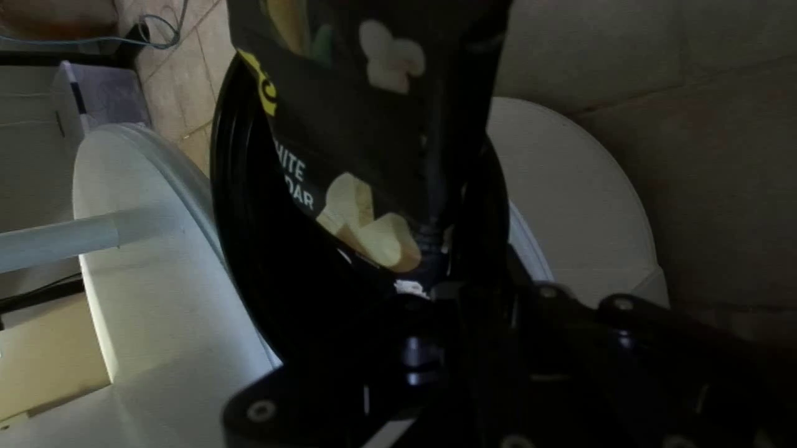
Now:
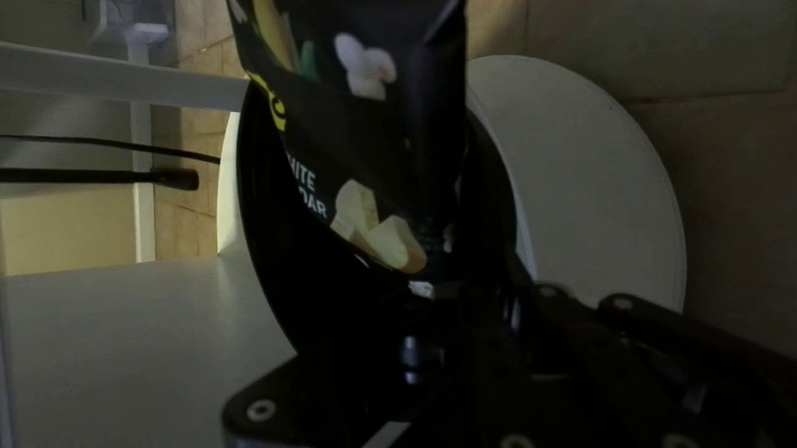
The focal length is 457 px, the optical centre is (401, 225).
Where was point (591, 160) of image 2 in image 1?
[559, 168]
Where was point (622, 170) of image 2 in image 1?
[584, 170]
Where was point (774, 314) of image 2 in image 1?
[724, 247]
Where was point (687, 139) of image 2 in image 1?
[625, 132]
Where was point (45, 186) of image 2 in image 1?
[63, 298]
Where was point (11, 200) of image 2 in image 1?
[35, 319]
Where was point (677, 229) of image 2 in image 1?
[636, 203]
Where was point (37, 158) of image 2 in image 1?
[49, 273]
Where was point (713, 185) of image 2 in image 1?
[654, 162]
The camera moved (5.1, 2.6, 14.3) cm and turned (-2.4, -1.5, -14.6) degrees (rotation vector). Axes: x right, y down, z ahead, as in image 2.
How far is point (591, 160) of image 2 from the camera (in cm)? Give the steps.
In image 1: (559, 168)
Lens distortion: small
Without the rotation = (559, 168) rotated by (2.4, 1.5, 14.6) degrees = (585, 192)
Disparity in y = 192 - 160 = 32 px
Pixels from centre = 192 - 225 = -33 px
Depth = (focal length × move down - pixels from centre × move ahead) / disparity = (457 × 2.6 - (-33) × 14.3) / 32 = (1188.2 - (-471.9)) / 32 = 1660.1 / 32 = 51.9 cm
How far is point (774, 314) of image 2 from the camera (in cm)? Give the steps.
In image 1: (724, 247)
Lens distortion: small
Without the rotation = (724, 247) rotated by (2.4, 1.5, 14.6) degrees = (727, 312)
Disparity in x = 727 - 774 = -47 px
Pixels from centre = 727 - 401 = 326 px
Depth = (focal length × move right - pixels from centre × move ahead) / disparity = (457 × 5.1 - 326 × 14.3) / (-47) = (2330.7 - 4661.8) / (-47) = -2331.1 / (-47) = 49.6 cm
